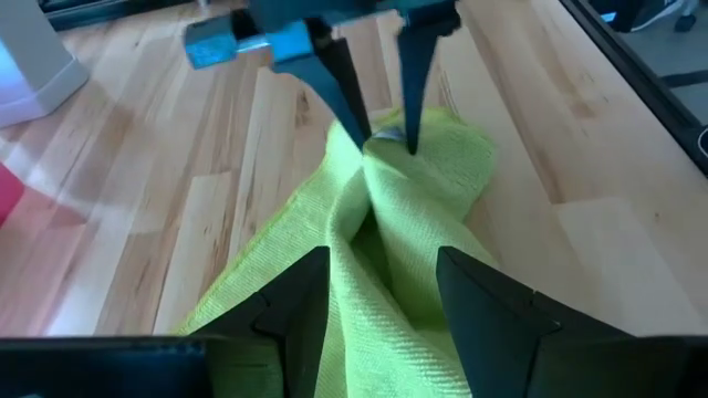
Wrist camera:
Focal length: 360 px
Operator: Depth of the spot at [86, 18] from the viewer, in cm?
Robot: 52.6 cm
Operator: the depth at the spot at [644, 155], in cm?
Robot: 23.6 cm
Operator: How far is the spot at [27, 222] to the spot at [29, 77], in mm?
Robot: 174 mm
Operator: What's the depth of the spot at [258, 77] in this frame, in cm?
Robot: 36.8 cm
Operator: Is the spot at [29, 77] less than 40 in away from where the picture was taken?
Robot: yes
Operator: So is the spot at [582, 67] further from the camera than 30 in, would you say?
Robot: no
